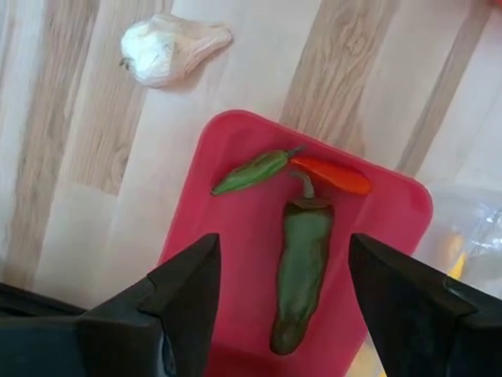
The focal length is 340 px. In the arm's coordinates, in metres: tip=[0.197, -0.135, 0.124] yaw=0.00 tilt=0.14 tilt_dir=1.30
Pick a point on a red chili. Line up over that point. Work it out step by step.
Red chili: at (332, 175)
Going straight down, the gripper lands at: (263, 181)
Offset right in the image ≈ 0.045 m
Offset up in the image ≈ 0.004 m
Image right, in the arm's axes = (cos(yaw), sin(yaw)) = (cos(0.00), sin(0.00)) = (1.000, 0.000)
Image up, in the arm's axes = (-sin(yaw), cos(yaw)) = (0.000, 1.000)
Move = offset right · image right + offset up · image up = 0.045 · (1.000, 0.000) + 0.004 · (0.000, 1.000) = (0.045, 0.004) m
Target = tip + move = (0.197, -0.135) + (0.045, 0.004) = (0.242, -0.131) m
Distance to move = √(0.045² + 0.004²) = 0.045 m
Lined up before moving (within 0.02 m)? 0.045 ≥ 0.02, so no
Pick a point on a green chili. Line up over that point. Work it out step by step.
Green chili: at (250, 172)
Going straight down, the gripper lands at: (263, 181)
Offset right in the image ≈ -0.009 m
Offset up in the image ≈ 0.007 m
Image right, in the arm's axes = (cos(yaw), sin(yaw)) = (cos(0.00), sin(0.00)) = (1.000, 0.000)
Image up, in the arm's axes = (-sin(yaw), cos(yaw)) = (0.000, 1.000)
Move = offset right · image right + offset up · image up = -0.009 · (1.000, 0.000) + 0.007 · (0.000, 1.000) = (-0.009, 0.007) m
Target = tip + move = (0.197, -0.135) + (-0.009, 0.007) = (0.188, -0.128) m
Distance to move = √((-0.009)² + 0.007²) = 0.011 m
Lined up before moving (within 0.02 m)? 0.011 < 0.02, so yes
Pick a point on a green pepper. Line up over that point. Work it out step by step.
Green pepper: at (302, 273)
Going straight down, the gripper lands at: (263, 181)
Offset right in the image ≈ 0.024 m
Offset up in the image ≈ -0.056 m
Image right, in the arm's axes = (cos(yaw), sin(yaw)) = (cos(0.00), sin(0.00)) = (1.000, 0.000)
Image up, in the arm's axes = (-sin(yaw), cos(yaw)) = (0.000, 1.000)
Move = offset right · image right + offset up · image up = 0.024 · (1.000, 0.000) + (-0.056) · (0.000, 1.000) = (0.024, -0.056) m
Target = tip + move = (0.197, -0.135) + (0.024, -0.056) = (0.221, -0.191) m
Distance to move = √(0.024² + (-0.056)²) = 0.061 m
Lined up before moving (within 0.02 m)? 0.061 ≥ 0.02, so no
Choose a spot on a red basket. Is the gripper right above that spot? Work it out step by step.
Red basket: at (242, 147)
Going straight down, the gripper lands at: (263, 181)
Offset right in the image ≈ -0.014 m
Offset up in the image ≈ 0.022 m
Image right, in the arm's axes = (cos(yaw), sin(yaw)) = (cos(0.00), sin(0.00)) = (1.000, 0.000)
Image up, in the arm's axes = (-sin(yaw), cos(yaw)) = (0.000, 1.000)
Move = offset right · image right + offset up · image up = -0.014 · (1.000, 0.000) + 0.022 · (0.000, 1.000) = (-0.014, 0.022) m
Target = tip + move = (0.197, -0.135) + (-0.014, 0.022) = (0.183, -0.113) m
Distance to move = √((-0.014)² + 0.022²) = 0.026 m
Lined up (within 0.02 m)? 0.026 ≥ 0.02, so no
